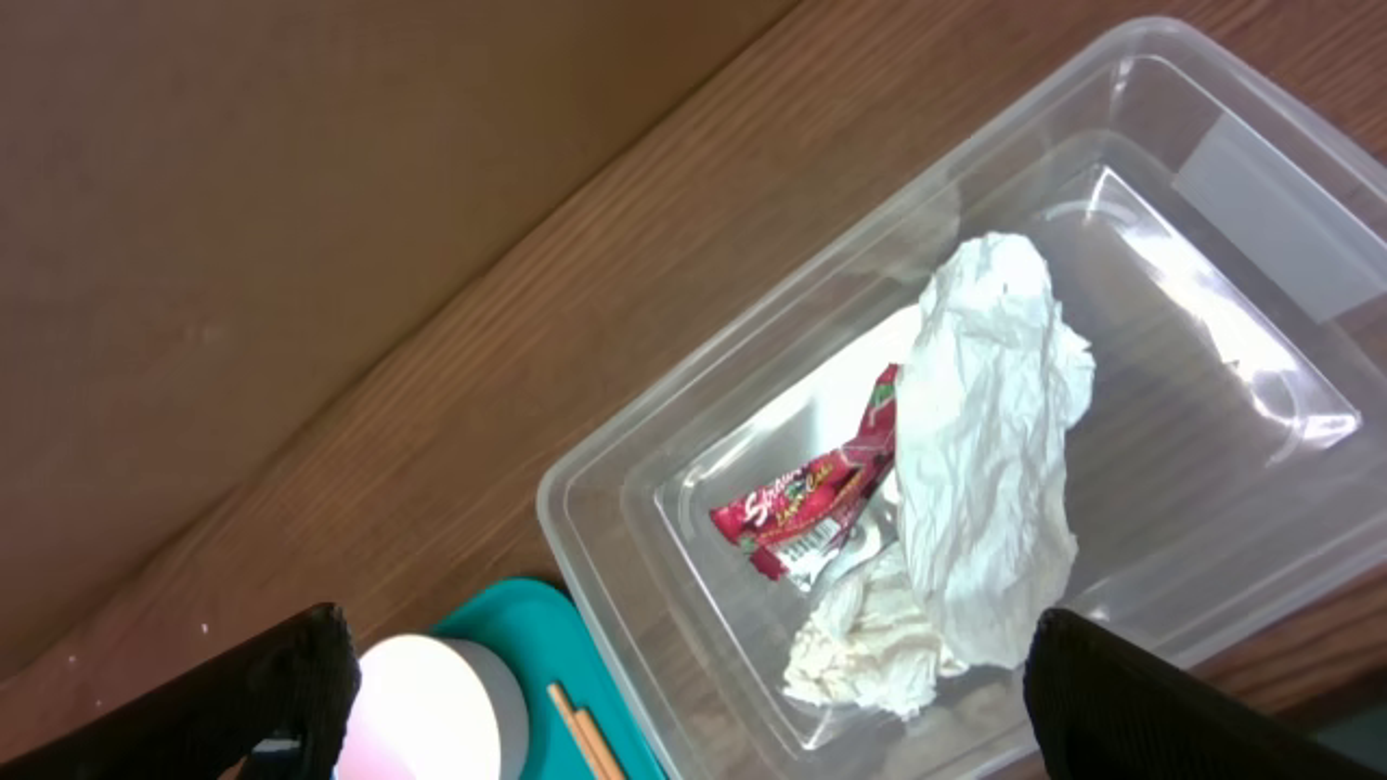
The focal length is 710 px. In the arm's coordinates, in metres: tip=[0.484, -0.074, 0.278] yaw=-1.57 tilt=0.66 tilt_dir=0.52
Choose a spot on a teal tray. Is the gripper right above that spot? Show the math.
Teal tray: pixel (523, 620)
Spot straight below the gripper: (888, 527)
Gap right in the picture ~ -0.217 m
Gap up in the picture ~ -0.064 m
Picture right, in the arm's axes = (cos(yaw), sin(yaw)) = (cos(-1.57), sin(-1.57)) = (0.001, -1.000)
Picture up, in the arm's axes = (-sin(yaw), cos(yaw)) = (1.000, 0.001)
Move = gap right * picture right + gap up * picture up = -0.217 * (0.001, -1.000) + (-0.064) * (1.000, 0.001) = (-0.064, 0.217) m
Target = tip + move = (0.484, -0.074) + (-0.064, 0.217) = (0.420, 0.143) m
Distance to move = sqrt((-0.064)**2 + 0.217**2) = 0.226 m
Lined up (within 0.02 m)? 0.226 >= 0.02, so no
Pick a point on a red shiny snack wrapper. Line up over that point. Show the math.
Red shiny snack wrapper: pixel (787, 521)
Spot straight below the gripper: (888, 527)
Gap right in the picture ~ -0.042 m
Gap up in the picture ~ 0.004 m
Picture right, in the arm's axes = (cos(yaw), sin(yaw)) = (cos(-1.57), sin(-1.57)) = (0.001, -1.000)
Picture up, in the arm's axes = (-sin(yaw), cos(yaw)) = (1.000, 0.001)
Move = gap right * picture right + gap up * picture up = -0.042 * (0.001, -1.000) + 0.004 * (1.000, 0.001) = (0.004, 0.042) m
Target = tip + move = (0.484, -0.074) + (0.004, 0.042) = (0.488, -0.032) m
Distance to move = sqrt(0.004**2 + 0.042**2) = 0.042 m
Lined up before moving (within 0.02 m)? 0.042 >= 0.02, so no
